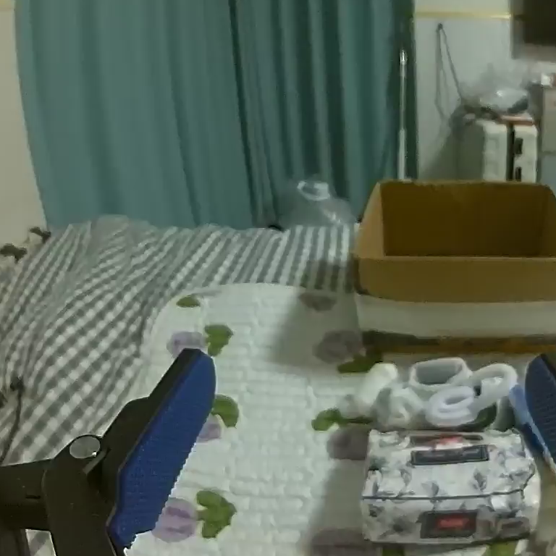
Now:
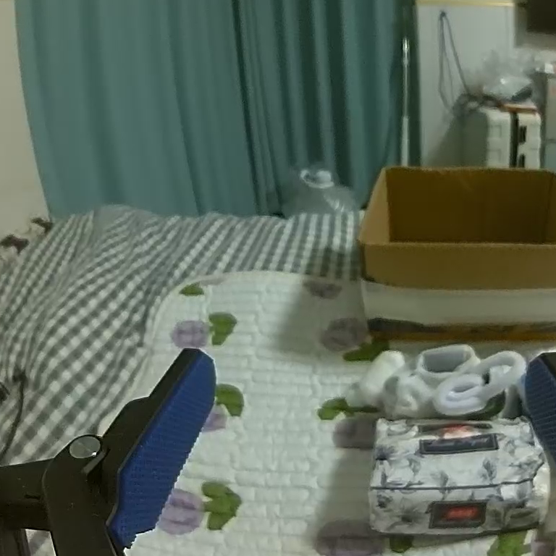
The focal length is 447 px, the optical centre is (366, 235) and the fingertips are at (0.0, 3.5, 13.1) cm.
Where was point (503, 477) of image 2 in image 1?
[494, 488]
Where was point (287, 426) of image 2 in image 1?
[281, 437]
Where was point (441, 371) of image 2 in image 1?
[434, 383]
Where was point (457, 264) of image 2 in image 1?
[451, 279]
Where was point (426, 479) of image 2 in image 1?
[418, 490]
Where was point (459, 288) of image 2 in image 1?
[452, 302]
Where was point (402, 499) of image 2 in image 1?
[393, 508]
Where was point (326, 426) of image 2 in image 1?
[320, 436]
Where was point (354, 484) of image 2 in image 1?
[347, 494]
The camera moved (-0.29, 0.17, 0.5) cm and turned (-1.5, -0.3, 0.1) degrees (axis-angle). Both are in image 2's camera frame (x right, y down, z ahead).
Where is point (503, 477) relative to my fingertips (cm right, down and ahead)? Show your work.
Match in image 1: (494, 488)
Lens distortion: too large to triangulate
Depth ≈ 23.3 cm
Right of the camera ≈ 8.3 cm
Down from the camera ≈ 14.7 cm
Offset = (right, down, depth) - fingertips = (8.3, 14.7, 23.3) - (0.0, 3.5, 13.1) = (8.3, 11.2, 10.2) cm
If I closed now, would that point be between the fingertips? no
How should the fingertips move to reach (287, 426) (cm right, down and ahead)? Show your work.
Match in image 1: (281, 437)
Lens distortion: too large to triangulate
Depth ≈ 34.0 cm
Right of the camera ≈ -6.5 cm
Down from the camera ≈ 15.8 cm
Offset = (right, down, depth) - fingertips = (-6.5, 15.8, 34.0) - (0.0, 3.5, 13.1) = (-6.5, 12.3, 20.9) cm
If I closed now, would that point be between the fingertips? no
